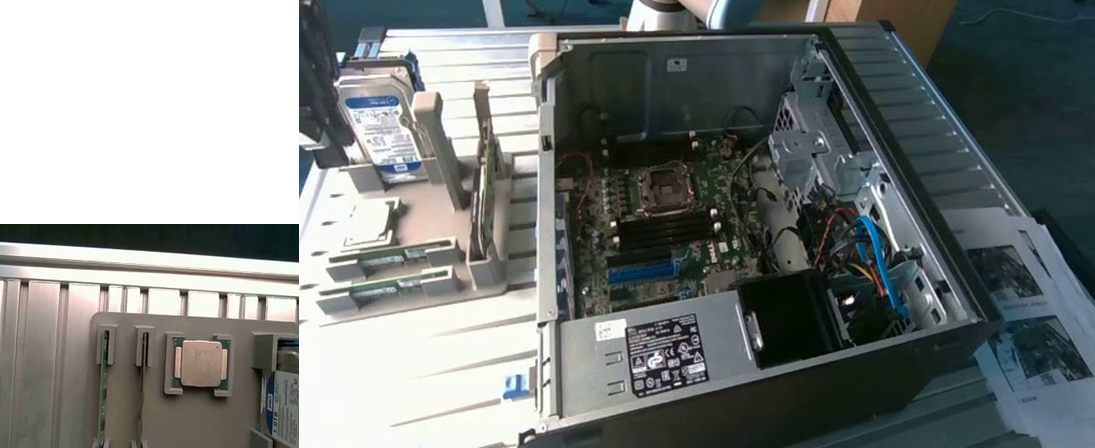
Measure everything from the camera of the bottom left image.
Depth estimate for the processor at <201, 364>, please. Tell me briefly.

In camera coordinates, the processor at <201, 364> has a depth of 305mm.

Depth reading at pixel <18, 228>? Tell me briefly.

Looking through the camera, pixel <18, 228> is about 1129mm away.

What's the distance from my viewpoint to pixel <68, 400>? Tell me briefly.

From the lens, pixel <68, 400> is about 313mm away.

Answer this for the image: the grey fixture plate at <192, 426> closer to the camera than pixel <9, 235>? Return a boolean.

true

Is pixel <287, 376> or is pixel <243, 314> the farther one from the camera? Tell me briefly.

Measured from the camera, the farther of pixel <287, 376> and pixel <243, 314> is pixel <243, 314>.

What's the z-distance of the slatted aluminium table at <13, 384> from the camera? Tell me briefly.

The z-distance from the camera to the slatted aluminium table at <13, 384> is 310mm.

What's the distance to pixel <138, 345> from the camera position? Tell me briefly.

In camera coordinates, pixel <138, 345> has a depth of 294mm.

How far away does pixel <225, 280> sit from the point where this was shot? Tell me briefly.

From the lens, pixel <225, 280> is about 334mm away.

